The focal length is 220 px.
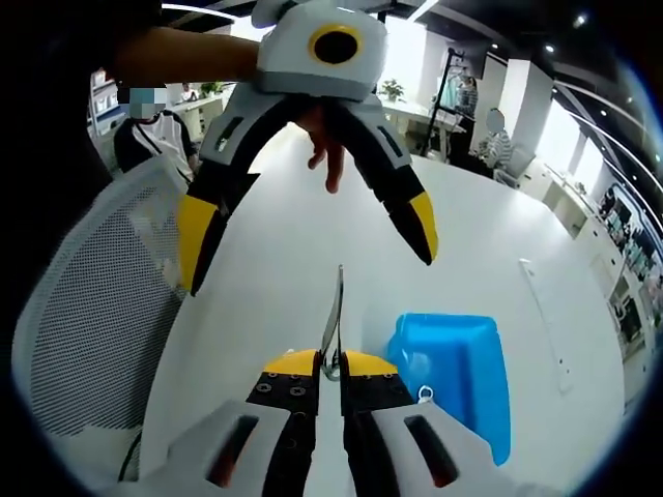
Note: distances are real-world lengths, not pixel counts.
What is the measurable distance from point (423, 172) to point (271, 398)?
0.629m

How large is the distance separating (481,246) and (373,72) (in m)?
0.379

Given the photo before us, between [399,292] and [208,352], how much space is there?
9.37 inches

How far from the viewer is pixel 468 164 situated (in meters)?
1.722

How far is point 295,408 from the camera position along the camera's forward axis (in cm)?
5.9

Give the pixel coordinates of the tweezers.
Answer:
(335, 311)

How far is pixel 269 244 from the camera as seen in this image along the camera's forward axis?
0.305 meters

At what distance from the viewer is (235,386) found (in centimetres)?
16.9

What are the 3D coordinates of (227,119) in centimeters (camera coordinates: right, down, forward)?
(-6.2, -7.9, 10.0)

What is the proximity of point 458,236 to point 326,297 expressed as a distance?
28.2 centimetres

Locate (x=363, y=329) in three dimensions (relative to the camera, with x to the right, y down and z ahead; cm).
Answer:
(3.3, 8.4, 23.0)

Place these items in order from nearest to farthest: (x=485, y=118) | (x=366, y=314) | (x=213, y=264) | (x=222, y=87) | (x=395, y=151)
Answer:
1. (x=395, y=151)
2. (x=366, y=314)
3. (x=213, y=264)
4. (x=485, y=118)
5. (x=222, y=87)

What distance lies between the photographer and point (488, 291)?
281 mm

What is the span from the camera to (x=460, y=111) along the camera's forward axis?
1314mm

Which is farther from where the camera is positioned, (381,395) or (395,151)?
(395,151)

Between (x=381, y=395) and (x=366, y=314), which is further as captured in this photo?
(x=366, y=314)

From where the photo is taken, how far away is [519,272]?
12.48 inches

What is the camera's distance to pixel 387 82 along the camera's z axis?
2169mm
